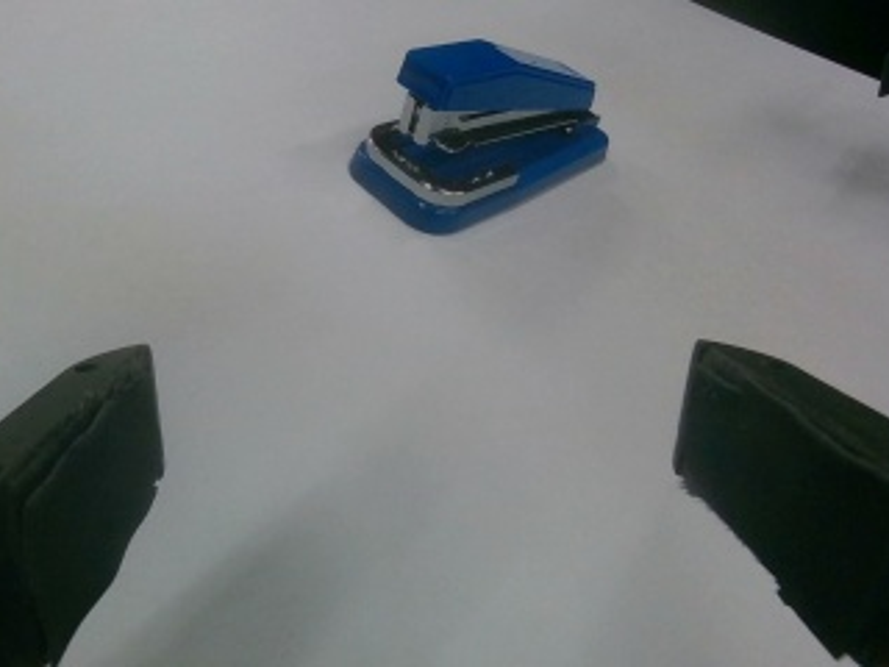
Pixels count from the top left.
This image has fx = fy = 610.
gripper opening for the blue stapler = 3 in
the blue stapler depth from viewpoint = 10 in
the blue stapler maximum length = 4 in
